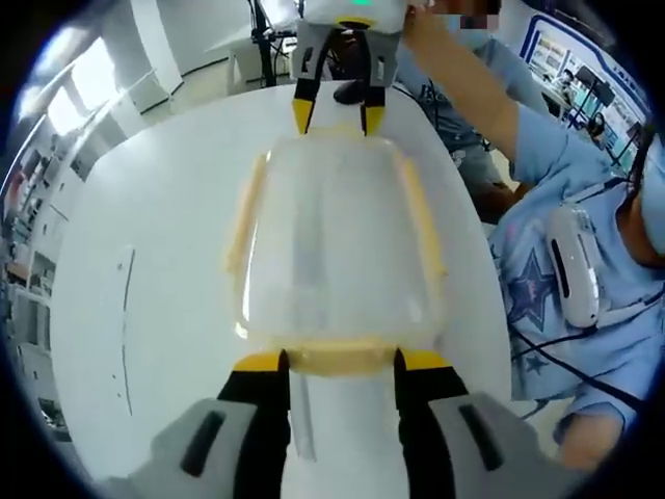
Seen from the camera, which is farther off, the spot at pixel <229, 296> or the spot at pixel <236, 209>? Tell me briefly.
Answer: The spot at pixel <236, 209> is the farther one.
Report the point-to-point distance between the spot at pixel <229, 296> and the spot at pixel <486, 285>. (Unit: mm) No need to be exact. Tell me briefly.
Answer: It's about 325 millimeters.
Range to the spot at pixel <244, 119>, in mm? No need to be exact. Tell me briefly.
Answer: Its depth is about 379 millimeters.
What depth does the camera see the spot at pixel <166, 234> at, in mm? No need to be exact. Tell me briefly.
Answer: 267 millimeters or so.
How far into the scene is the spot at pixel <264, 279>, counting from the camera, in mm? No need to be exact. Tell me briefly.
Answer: The depth is 214 millimeters.
